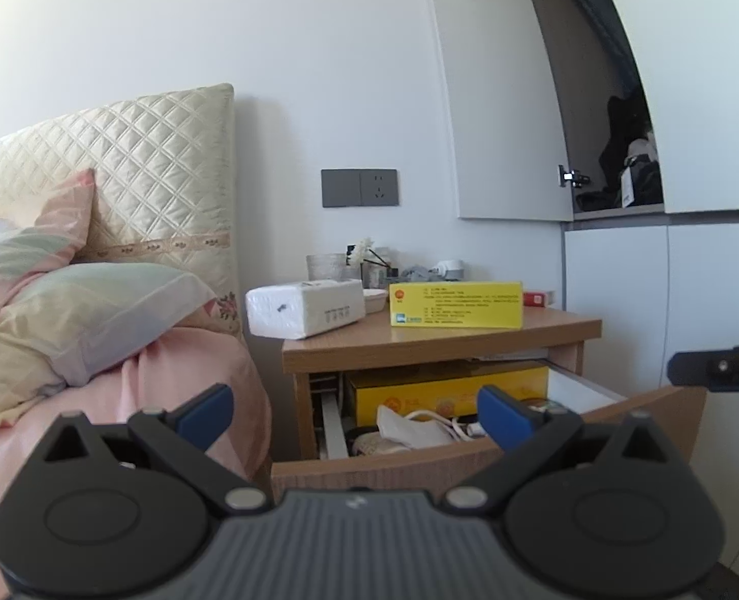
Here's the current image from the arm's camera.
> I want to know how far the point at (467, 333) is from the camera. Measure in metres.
0.401 metres
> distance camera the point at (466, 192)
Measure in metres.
0.833 metres
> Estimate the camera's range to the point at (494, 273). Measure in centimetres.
88.9 centimetres
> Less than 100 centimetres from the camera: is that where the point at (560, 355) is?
Yes
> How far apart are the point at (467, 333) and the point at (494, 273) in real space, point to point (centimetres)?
53.7 centimetres
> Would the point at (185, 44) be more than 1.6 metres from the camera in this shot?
No
